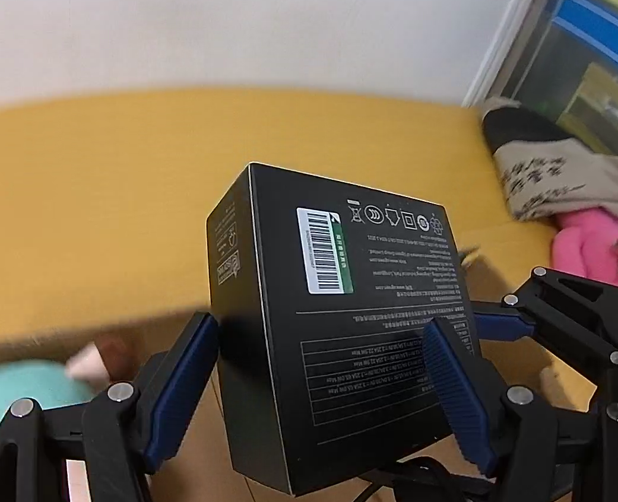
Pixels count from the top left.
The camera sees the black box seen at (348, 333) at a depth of 11.1 cm.
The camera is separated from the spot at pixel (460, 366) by 9.0 cm.
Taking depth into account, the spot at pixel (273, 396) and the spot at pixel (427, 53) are 80.4 cm apart.
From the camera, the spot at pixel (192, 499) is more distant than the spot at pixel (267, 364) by 10.9 cm.
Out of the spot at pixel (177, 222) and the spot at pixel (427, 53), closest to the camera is the spot at pixel (177, 222).
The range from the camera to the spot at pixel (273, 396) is 9.3 cm.
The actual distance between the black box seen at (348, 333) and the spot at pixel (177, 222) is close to 31.1 cm.
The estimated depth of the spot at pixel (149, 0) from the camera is 41.9 cm.
